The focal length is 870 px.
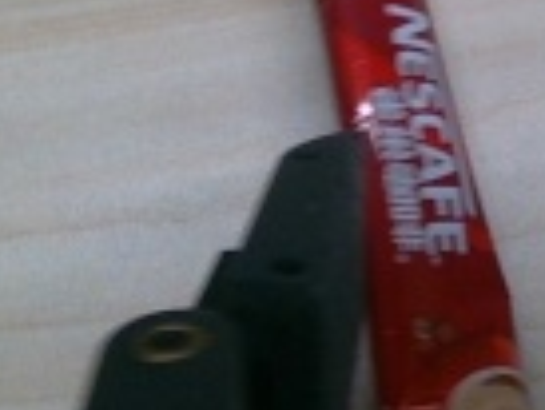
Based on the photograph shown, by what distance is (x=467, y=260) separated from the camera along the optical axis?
9.7cm

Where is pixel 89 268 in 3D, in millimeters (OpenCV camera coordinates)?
(-27, 9, 137)

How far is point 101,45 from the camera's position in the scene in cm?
15.2

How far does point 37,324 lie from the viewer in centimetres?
13.5

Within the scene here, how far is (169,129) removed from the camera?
144 millimetres

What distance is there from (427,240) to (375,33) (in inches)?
1.31

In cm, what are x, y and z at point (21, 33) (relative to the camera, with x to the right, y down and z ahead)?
(-4.2, -2.9, 15.5)

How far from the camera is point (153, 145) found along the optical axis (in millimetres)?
143

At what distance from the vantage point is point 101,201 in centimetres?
14.1

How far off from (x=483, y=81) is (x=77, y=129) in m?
0.066

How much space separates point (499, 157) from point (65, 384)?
7.2cm

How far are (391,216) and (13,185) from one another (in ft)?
0.230

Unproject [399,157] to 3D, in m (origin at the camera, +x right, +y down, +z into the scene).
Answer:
(0.016, -0.006, 0.105)

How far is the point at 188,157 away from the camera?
14.1 cm

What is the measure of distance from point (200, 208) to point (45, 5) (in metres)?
0.049

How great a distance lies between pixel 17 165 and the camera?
0.478ft

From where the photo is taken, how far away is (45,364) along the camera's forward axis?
5.22 inches
